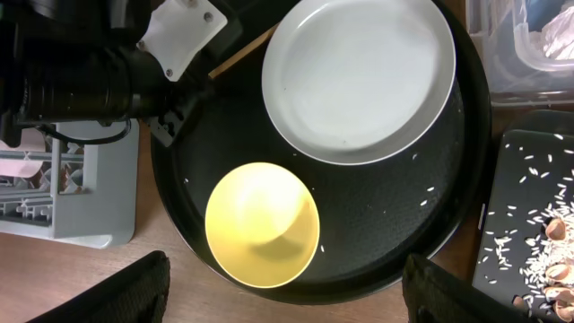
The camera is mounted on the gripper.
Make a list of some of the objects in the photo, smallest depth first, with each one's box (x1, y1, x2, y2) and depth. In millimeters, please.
- clear plastic container: [466, 0, 574, 106], 232 mm
- black round tray: [152, 3, 491, 304], 292 mm
- white plate: [262, 0, 456, 165], 305 mm
- yellow bowl: [205, 162, 319, 288], 321 mm
- gray plastic dish rack: [0, 120, 139, 249], 324 mm

